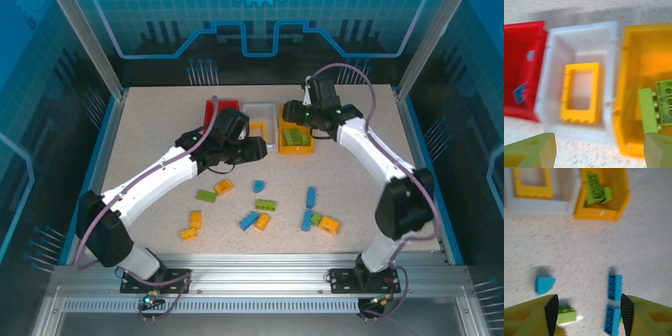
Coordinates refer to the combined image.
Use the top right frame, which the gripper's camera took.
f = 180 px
What's the distance from the claw tips to the red bin located at (x=512, y=63), in mm? -> 358
so is the white bin located at (x=582, y=46) left of the tool tip or what
Return a boolean. -> True
How far is it, along the gripper's heading, from the fingertips to the white bin located at (x=582, y=46), in mm? -> 264
how far is the yellow-orange bin located at (x=630, y=77) off the gripper centerline, left or right, in mm? Use signs: + is right. -> 46
